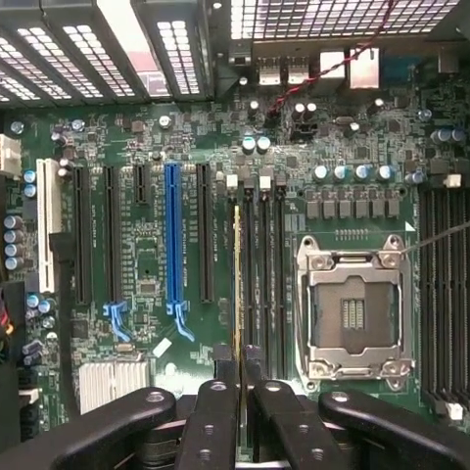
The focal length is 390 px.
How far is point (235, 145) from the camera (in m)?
0.26
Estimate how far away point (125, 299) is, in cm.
25.9
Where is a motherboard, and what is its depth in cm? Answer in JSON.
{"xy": [270, 201], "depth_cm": 25.3}
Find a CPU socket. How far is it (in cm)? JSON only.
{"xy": [354, 294], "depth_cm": 25.1}
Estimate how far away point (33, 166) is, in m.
0.26
